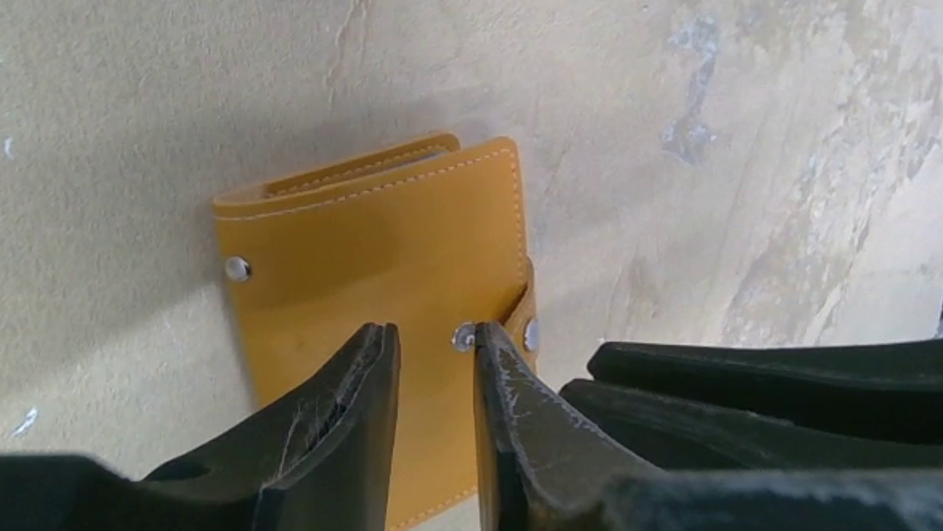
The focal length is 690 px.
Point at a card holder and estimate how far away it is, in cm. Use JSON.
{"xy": [377, 238], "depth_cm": 15.6}
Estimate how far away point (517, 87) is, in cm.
21.0
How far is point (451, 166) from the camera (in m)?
0.162
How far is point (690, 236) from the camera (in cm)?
29.0
